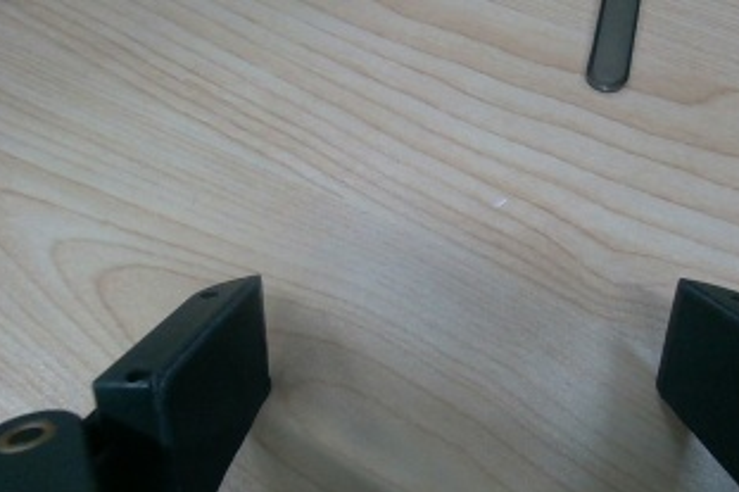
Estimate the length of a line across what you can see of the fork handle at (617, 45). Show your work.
Real size: about 1.1 cm
Edges: (593, 41), (633, 48)
Size in the image = sqrt((633 - 593)^2 + (48 - 41)^2) = 41 px
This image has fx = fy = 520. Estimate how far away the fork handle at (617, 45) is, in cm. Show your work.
Depth = focal length * real size / size in the image = 520 * 1.1 / 41 = 14.0 cm
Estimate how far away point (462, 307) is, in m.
0.112
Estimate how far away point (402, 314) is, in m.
0.112
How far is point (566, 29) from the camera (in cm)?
15.4
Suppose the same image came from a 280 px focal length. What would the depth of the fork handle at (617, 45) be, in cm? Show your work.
Depth = focal length * real size / size in the image = 280 * 1.1 / 41 = 7.5 cm
